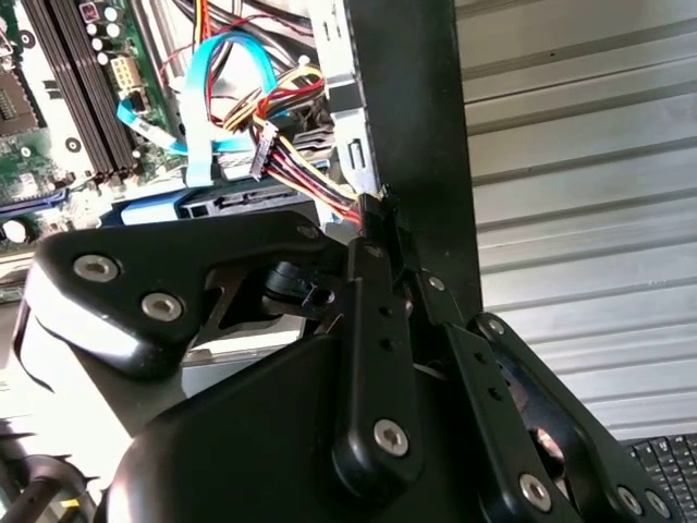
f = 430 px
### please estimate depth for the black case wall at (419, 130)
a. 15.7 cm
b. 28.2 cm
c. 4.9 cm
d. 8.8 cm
a. 15.7 cm

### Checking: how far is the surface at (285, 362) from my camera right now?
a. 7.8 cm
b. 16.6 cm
a. 7.8 cm

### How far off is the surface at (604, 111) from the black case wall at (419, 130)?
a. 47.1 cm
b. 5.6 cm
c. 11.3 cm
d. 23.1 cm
d. 23.1 cm

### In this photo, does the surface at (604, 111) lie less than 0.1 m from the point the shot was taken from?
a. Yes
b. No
b. No

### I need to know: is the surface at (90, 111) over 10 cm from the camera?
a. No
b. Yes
b. Yes

